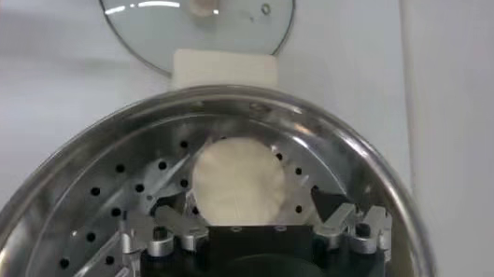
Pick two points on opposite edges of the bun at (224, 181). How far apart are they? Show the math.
Actual size ≈ 6.9 cm
Opposite edges: (191, 181), (286, 181)
Apparent size = 286 − 191 = 95 px
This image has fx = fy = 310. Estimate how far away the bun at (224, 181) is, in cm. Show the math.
Distance from the camera = focal length × actual size ÷ apparent size = 310 × 6.9 ÷ 95 = 22.5 cm
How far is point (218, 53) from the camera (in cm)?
21.6
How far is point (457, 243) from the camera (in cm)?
41.4
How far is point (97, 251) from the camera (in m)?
0.227
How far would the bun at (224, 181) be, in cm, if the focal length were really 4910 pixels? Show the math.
Distance from the camera = focal length × actual size ÷ apparent size = 4910 × 6.9 ÷ 95 = 356.6 cm
